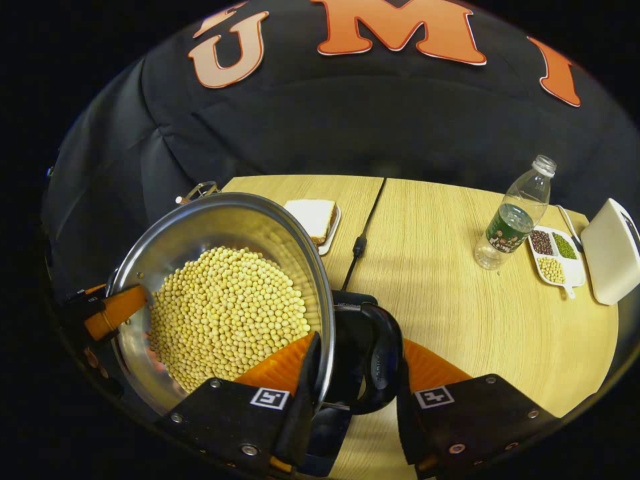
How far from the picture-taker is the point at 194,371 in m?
0.150

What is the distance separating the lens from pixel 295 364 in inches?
3.74

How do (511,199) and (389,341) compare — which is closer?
(389,341)

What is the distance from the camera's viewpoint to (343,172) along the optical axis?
60.3cm

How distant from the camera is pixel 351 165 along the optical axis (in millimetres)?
575

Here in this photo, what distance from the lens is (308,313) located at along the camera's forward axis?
0.168 m

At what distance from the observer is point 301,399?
66mm

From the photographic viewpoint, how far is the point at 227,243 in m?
0.233

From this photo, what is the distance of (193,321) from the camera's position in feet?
0.605

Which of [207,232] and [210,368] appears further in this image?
[207,232]

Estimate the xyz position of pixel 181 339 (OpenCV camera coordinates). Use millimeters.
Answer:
(-152, 112, 174)

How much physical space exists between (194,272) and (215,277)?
0.109 ft

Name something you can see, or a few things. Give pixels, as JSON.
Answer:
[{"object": "tabletop", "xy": [455, 307]}]

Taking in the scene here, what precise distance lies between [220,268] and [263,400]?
187 mm

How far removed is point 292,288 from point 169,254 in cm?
16.7

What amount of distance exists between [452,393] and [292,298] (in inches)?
6.07

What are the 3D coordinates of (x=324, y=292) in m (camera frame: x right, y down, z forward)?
(0.002, 0.033, 0.122)

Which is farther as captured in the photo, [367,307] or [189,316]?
[189,316]
